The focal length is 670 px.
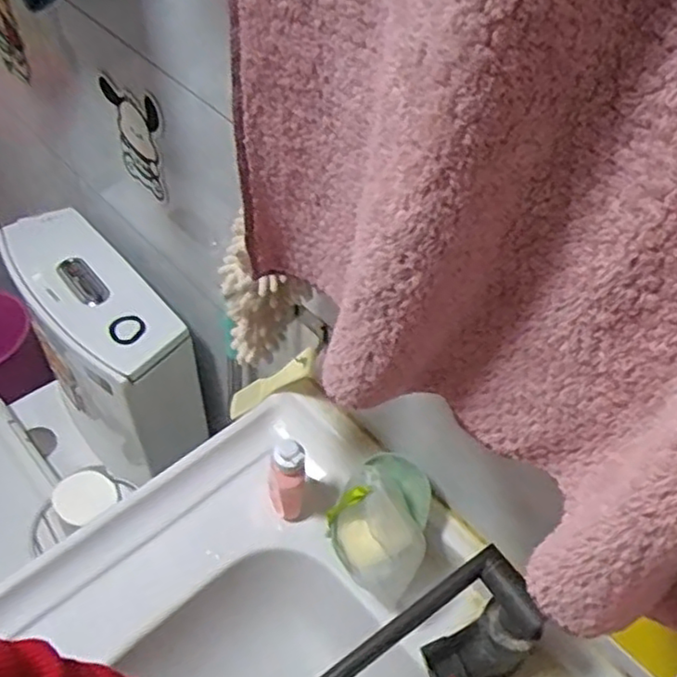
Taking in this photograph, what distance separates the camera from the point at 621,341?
274 millimetres

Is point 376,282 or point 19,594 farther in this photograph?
point 19,594

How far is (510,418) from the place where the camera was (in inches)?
13.62

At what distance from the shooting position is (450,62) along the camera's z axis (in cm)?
21.8

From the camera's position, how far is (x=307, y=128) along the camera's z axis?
1.169 feet

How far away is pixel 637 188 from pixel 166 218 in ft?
3.083

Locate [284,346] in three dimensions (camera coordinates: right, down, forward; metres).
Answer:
(-0.061, 0.009, 0.757)

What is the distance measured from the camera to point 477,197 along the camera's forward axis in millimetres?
253

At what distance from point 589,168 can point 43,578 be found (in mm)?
610

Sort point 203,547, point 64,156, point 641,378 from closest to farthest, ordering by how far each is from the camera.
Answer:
1. point 641,378
2. point 203,547
3. point 64,156

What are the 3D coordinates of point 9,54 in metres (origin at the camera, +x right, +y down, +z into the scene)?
(-0.471, -0.408, 0.959)

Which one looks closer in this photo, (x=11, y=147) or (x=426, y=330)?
(x=426, y=330)

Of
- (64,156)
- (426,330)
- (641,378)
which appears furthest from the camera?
(64,156)

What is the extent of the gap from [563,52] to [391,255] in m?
0.102

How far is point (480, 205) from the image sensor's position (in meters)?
0.257

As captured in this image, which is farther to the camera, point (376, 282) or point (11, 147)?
point (11, 147)

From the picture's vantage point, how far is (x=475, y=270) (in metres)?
0.290

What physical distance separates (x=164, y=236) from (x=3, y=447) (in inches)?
17.60

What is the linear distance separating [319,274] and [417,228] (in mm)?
174

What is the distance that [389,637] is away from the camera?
1.673ft

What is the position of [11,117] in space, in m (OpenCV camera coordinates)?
(-0.611, -0.413, 1.250)

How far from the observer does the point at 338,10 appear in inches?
11.79

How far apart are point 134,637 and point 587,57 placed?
61.3 cm
